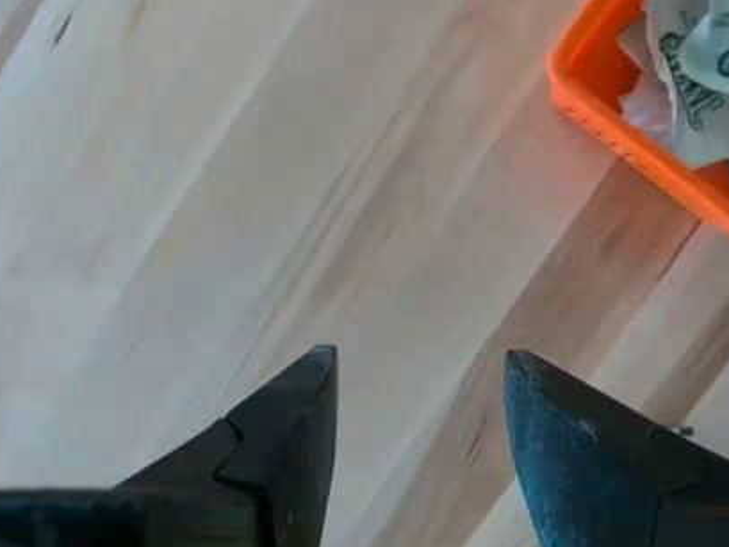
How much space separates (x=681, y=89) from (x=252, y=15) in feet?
0.528

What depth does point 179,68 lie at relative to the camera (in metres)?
0.233

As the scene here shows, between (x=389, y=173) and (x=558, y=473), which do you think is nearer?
(x=558, y=473)

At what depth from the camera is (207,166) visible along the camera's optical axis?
0.774 feet

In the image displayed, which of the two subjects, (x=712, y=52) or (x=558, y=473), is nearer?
(x=558, y=473)

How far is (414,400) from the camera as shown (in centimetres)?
24.1

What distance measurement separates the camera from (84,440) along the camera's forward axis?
0.247 m

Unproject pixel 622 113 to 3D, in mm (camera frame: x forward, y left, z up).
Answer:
(224, -101, 63)

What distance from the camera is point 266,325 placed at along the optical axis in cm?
24.0

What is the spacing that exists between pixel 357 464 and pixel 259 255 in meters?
0.097

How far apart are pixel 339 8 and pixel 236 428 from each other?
0.200m

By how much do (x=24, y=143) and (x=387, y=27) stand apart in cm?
15.5

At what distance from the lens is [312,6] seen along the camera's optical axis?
0.229m

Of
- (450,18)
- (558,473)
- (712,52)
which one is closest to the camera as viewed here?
(558,473)

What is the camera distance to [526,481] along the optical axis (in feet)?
0.322

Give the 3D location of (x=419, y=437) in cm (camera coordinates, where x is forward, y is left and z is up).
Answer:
(24.2, -2.3, -6.9)

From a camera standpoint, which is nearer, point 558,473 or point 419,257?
point 558,473

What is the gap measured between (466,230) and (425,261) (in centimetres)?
2.1

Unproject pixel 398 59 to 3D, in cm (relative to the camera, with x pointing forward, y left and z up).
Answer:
(23.0, -1.4, 8.5)

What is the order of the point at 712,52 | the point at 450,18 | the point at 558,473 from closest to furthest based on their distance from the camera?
1. the point at 558,473
2. the point at 712,52
3. the point at 450,18

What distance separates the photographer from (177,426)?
0.245 m

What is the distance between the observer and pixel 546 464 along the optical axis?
0.293ft

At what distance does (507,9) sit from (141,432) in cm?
22.9
